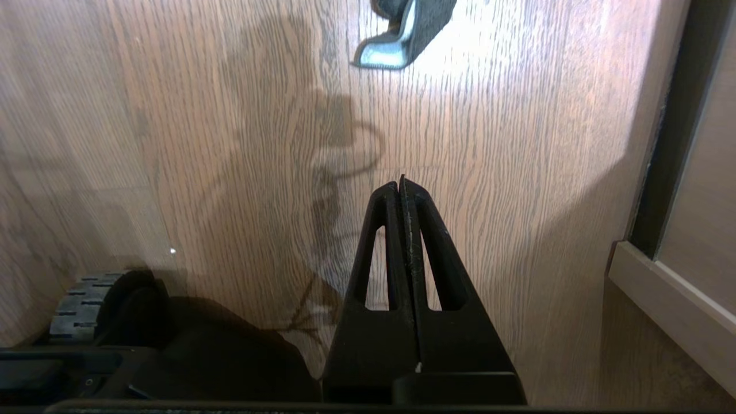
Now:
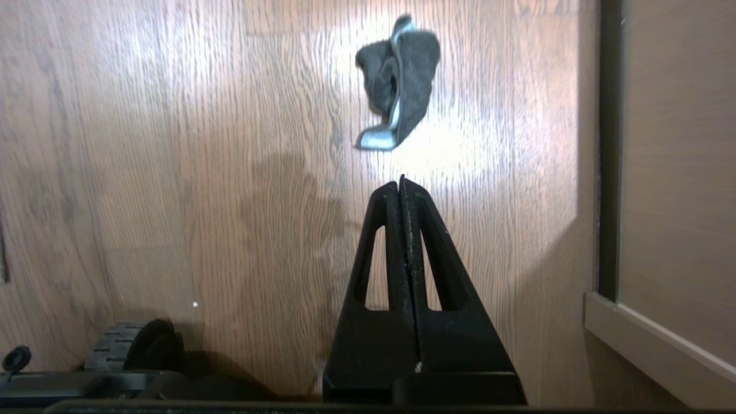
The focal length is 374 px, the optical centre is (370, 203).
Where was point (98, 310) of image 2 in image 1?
[64, 257]
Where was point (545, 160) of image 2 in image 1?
[599, 83]
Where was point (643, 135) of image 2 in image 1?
out of view
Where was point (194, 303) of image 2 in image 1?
[171, 250]
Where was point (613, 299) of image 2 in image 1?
[650, 255]
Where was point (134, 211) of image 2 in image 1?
[79, 146]
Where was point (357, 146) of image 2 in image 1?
[356, 63]
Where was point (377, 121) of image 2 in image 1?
[383, 27]
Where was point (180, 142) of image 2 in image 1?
[121, 55]
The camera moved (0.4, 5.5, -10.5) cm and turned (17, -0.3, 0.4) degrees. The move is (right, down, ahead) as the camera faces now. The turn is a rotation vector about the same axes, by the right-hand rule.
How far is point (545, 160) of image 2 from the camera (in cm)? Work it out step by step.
Match in image 1: (599, 83)
Lens distortion: small
Corrected for the turn = (599, 83) rotated by (-17, 0.3, -0.4) degrees = (590, 196)
Disparity in x = 590 - 545 = 45 px
Pixels from centre = 590 - 370 = 220 px
Depth = (focal length * move right - pixels from centre * move ahead) / disparity = (374 * 0.4 - 220 * (-10.5)) / 45 = (149.6 - (-2310)) / 45 = 2459.6 / 45 = 54.7 cm
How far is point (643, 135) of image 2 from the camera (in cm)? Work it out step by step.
Match in image 1: out of view, so can't triangulate
Estimated depth ~ 44.9 cm
